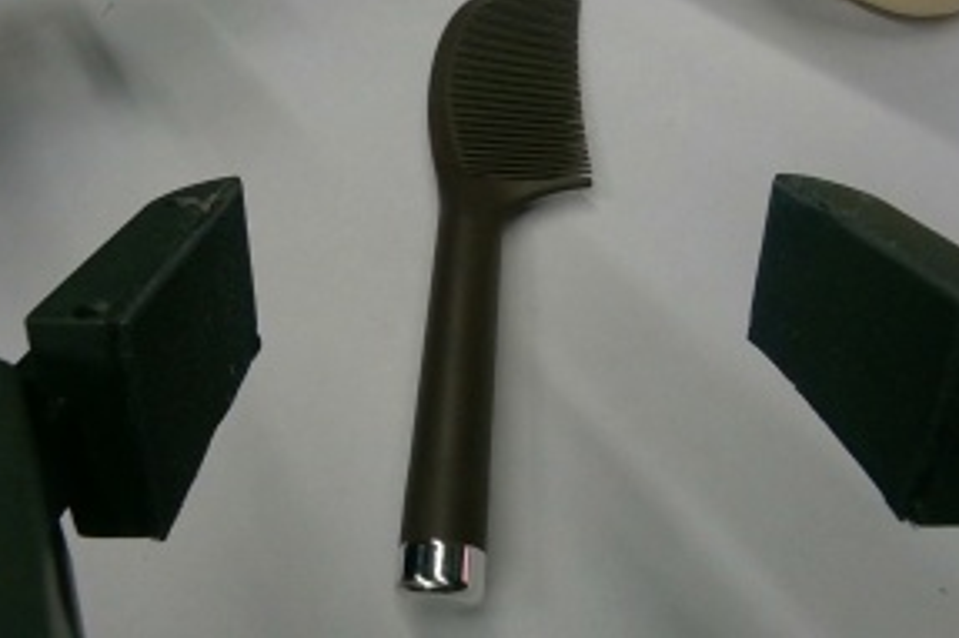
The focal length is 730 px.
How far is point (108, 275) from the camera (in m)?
0.077
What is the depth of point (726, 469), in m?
0.163
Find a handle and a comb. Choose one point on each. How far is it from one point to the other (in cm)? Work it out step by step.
Handle: pixel (446, 479), depth ≈ 15.7 cm
Comb: pixel (506, 91), depth ≈ 24.4 cm
Offset across the image ≈ 10.3 cm
Depth offset = 24.4 - 15.7 = 8.7 cm
Distance = sqrt(offset across the image^2 + depth offset^2) = sqrt(10.3^2 + 8.7^2) = 13.5 cm
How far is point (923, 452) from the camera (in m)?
0.075
